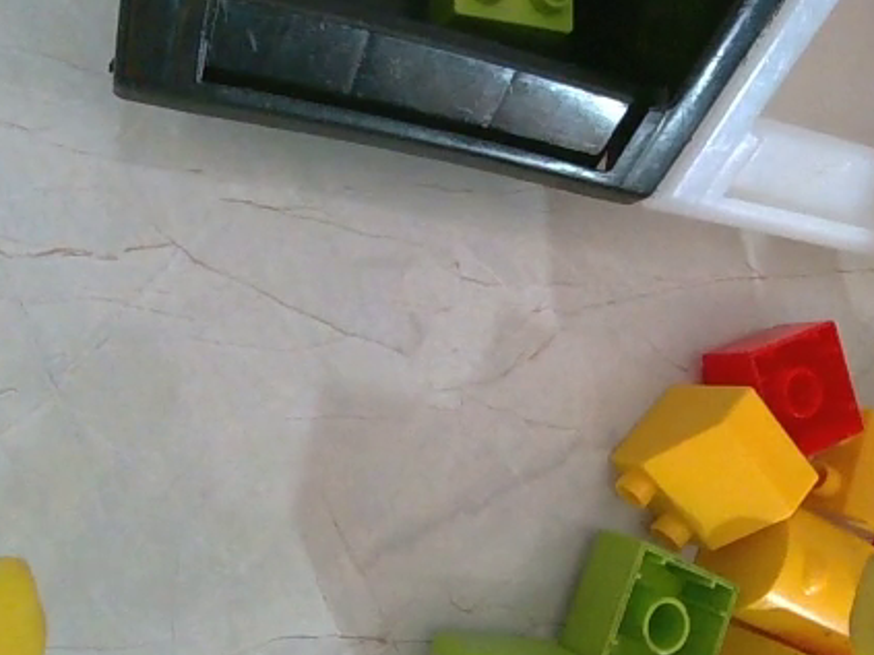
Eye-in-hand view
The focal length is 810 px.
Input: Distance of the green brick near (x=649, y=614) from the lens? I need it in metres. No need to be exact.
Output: 0.19 metres
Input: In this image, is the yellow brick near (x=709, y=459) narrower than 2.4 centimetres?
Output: no
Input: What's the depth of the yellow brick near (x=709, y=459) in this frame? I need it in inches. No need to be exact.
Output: 8 inches
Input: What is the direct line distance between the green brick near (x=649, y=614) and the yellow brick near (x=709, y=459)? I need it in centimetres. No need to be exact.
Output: 4 centimetres
